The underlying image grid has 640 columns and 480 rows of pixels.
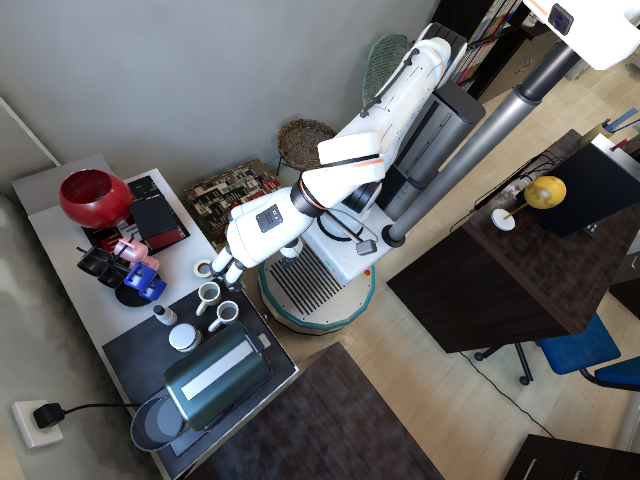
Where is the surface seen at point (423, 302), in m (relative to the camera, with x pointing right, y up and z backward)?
(0.598, -0.361, -1.611)

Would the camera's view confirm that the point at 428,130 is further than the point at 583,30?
Yes

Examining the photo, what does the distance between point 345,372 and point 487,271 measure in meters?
0.74

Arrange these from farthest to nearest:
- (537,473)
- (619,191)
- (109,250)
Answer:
(537,473), (619,191), (109,250)

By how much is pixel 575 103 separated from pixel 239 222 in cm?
486.3

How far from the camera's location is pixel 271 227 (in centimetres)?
42.6

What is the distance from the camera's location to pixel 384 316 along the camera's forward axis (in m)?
1.71

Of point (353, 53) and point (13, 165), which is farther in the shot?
point (353, 53)

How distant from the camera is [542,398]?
1.69 meters

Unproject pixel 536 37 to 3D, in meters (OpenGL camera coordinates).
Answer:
(1.687, 1.578, -2.170)

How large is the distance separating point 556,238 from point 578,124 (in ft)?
10.68

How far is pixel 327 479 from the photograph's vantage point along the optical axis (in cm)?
77.2

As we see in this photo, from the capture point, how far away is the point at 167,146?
1.32 metres

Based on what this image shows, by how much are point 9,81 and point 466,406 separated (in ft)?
7.71

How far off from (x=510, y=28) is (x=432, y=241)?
5.654 feet

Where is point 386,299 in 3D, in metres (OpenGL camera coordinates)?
(0.421, -0.377, -1.764)

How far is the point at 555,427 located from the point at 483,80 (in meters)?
2.69

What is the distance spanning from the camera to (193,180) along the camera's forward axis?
1613mm

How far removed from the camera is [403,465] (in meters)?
0.82

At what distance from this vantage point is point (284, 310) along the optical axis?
1.34m

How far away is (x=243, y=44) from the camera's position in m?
1.18

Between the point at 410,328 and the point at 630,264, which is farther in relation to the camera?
the point at 630,264

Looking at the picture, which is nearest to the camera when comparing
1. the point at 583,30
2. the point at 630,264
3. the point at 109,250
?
the point at 583,30
